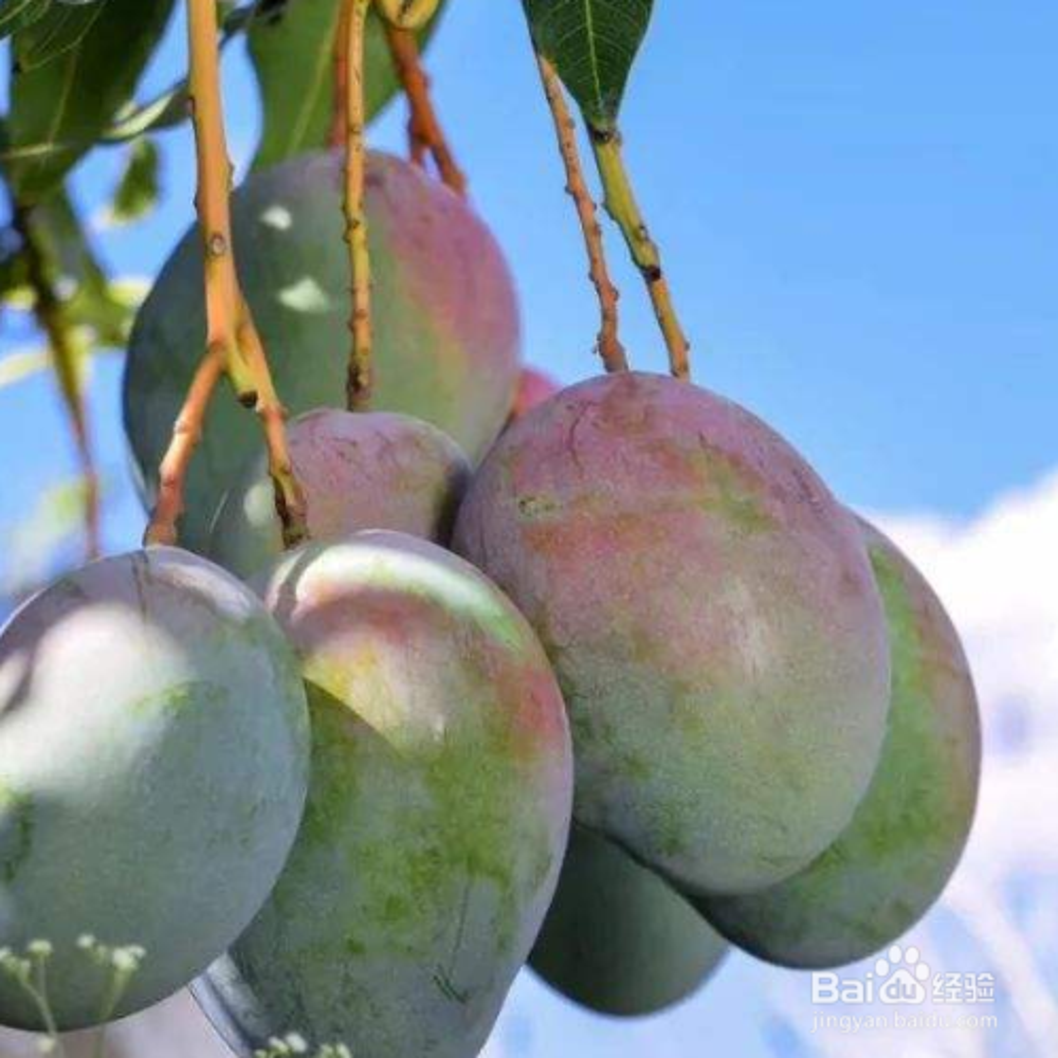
- how much farther the twig near <64, 369> is than the mango stem near <587, 221>: 29.4 centimeters.
- how much farther the green mango near <891, 807> is than point <174, 642>: 15.2 centimeters.
- how much farther point <489, 424> is than point <635, 513>: 17.8 centimeters.
- lens-to-red-blushed mango near <692, 623> distance: 94.5 centimeters.
- true distance the twig near <64, 369> to the mango stem near <587, 221>: 33.5 centimeters.
